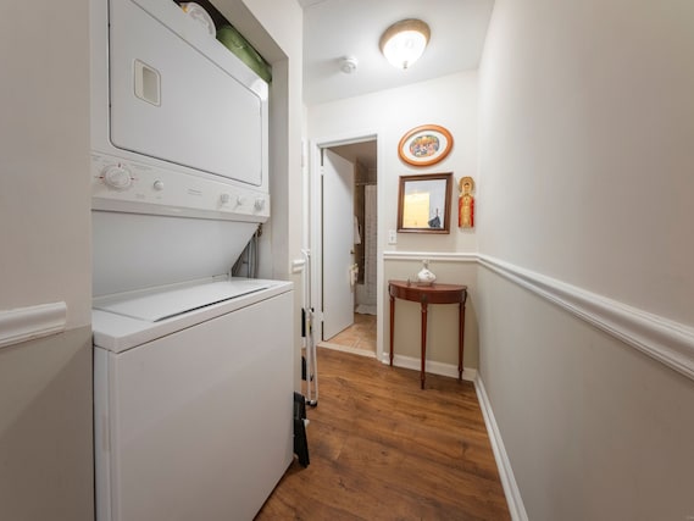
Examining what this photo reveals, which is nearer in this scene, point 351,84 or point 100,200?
point 100,200

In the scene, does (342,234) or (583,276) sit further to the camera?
(342,234)

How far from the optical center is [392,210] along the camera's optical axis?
2365 mm

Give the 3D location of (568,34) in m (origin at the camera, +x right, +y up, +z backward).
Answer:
(0.59, 0.61, -0.74)

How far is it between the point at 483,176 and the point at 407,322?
1280mm

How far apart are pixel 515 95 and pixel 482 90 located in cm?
89

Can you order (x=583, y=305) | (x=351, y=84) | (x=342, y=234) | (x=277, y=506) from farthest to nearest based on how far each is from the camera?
(x=342, y=234) > (x=351, y=84) > (x=277, y=506) > (x=583, y=305)

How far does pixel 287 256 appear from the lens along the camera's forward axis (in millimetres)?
1393

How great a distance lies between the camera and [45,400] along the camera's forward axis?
52 cm

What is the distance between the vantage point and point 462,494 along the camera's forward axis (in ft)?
3.88

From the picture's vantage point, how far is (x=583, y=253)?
0.66 m

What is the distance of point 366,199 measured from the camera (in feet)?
13.1

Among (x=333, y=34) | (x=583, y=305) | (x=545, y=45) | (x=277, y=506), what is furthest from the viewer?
(x=333, y=34)

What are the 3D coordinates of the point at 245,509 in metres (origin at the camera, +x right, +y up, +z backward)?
(-0.37, -0.91, -0.97)

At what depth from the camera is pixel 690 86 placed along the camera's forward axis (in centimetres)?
39

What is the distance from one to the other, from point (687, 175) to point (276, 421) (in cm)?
134

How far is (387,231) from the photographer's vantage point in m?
2.39

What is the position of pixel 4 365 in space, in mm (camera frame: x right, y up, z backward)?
(-625, -191, -470)

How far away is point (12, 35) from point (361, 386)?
7.18 ft

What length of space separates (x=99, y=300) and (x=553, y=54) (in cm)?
162

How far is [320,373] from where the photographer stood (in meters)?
2.22

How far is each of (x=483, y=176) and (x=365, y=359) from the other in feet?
5.86
